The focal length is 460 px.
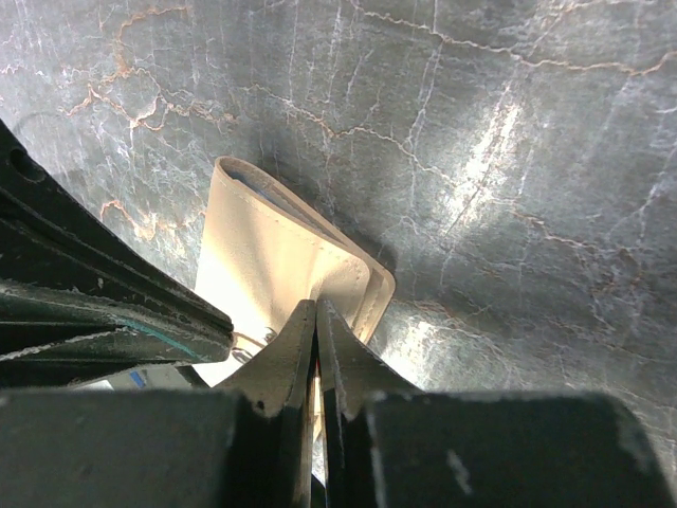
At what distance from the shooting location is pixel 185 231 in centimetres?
22.4

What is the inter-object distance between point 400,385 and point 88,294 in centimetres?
8.0

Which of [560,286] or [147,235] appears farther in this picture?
[147,235]

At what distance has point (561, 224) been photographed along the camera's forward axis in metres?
0.10

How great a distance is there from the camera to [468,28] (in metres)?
0.10

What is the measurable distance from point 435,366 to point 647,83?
0.09 m

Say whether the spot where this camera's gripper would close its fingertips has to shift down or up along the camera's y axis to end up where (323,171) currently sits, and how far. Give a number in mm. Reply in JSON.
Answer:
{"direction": "up", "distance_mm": 44}

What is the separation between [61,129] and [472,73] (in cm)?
29.2

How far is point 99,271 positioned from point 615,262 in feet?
0.40

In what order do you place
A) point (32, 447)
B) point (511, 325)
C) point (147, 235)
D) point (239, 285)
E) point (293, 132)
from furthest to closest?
point (147, 235)
point (239, 285)
point (293, 132)
point (511, 325)
point (32, 447)

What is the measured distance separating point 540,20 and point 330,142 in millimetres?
67

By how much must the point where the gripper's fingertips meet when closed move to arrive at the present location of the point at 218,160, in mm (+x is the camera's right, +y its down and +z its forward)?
(-37, -51, 14)

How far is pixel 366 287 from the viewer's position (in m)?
0.14

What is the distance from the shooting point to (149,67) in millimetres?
201

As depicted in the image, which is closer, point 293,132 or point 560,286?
point 560,286

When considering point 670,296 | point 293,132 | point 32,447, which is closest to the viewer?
point 32,447

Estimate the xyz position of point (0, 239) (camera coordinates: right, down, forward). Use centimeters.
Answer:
(-7.4, -0.3, 9.6)

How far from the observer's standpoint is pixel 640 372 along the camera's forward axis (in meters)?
0.10

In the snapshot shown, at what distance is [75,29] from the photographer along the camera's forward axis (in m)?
0.24

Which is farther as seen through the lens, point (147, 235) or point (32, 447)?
point (147, 235)

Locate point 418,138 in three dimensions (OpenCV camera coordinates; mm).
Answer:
(21, -31, 123)

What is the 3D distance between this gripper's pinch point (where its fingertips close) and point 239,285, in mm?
44

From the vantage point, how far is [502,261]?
0.12m

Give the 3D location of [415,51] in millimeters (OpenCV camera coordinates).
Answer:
(19, -51, 115)

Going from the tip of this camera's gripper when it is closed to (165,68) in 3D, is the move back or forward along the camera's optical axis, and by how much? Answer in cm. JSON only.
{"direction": "forward", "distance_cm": 4.3}

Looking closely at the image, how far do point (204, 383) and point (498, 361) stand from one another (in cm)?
20.1

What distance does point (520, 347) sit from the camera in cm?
12.1
